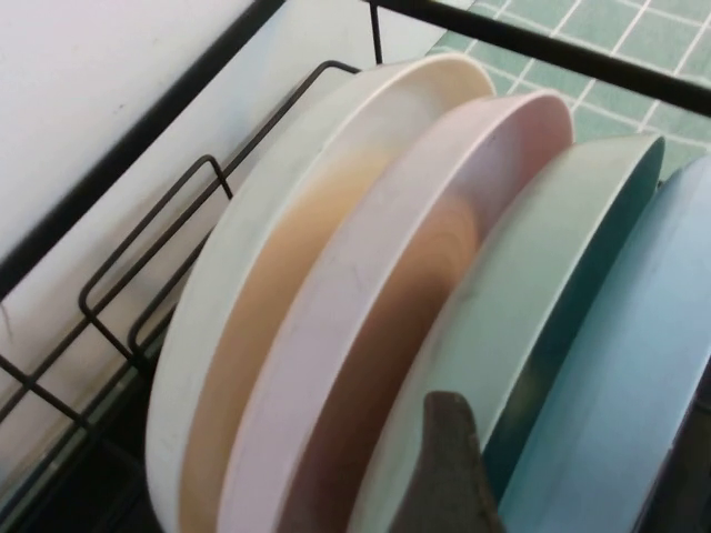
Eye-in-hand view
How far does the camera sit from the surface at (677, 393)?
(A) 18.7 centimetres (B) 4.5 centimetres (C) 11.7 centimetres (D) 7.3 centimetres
C
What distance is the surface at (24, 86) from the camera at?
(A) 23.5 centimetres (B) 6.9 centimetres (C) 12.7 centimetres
A
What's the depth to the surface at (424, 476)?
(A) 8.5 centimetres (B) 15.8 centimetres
A
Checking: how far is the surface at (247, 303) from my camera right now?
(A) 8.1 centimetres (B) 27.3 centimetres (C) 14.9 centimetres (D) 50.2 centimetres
C
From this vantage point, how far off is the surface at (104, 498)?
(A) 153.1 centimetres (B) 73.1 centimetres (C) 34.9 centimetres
C
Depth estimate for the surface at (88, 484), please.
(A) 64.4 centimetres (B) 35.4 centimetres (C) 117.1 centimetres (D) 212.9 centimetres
B
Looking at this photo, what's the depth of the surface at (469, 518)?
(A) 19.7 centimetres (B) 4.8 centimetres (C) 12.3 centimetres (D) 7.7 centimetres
D
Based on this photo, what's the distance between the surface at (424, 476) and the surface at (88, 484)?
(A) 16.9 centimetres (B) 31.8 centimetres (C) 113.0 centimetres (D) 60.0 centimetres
B
